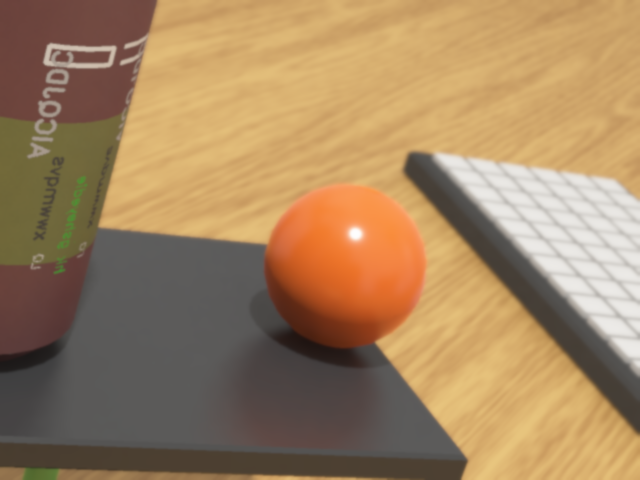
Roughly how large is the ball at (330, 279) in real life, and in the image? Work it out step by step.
True span ≈ 4.2 cm
Edges: (288, 323), (402, 208)
Span in the image = √((402 - 288)² + (323 - 208)²) = 162 px
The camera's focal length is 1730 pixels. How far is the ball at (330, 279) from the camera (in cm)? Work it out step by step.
Depth = focal length × true span / span in the image = 1730 × 4.2 / 162 = 44.9 cm
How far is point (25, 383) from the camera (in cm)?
39.4
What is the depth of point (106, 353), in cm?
41.9
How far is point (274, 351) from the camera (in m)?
0.446
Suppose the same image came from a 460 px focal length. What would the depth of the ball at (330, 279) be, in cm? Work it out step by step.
Depth = focal length × true span / span in the image = 460 × 4.2 / 162 = 11.9 cm
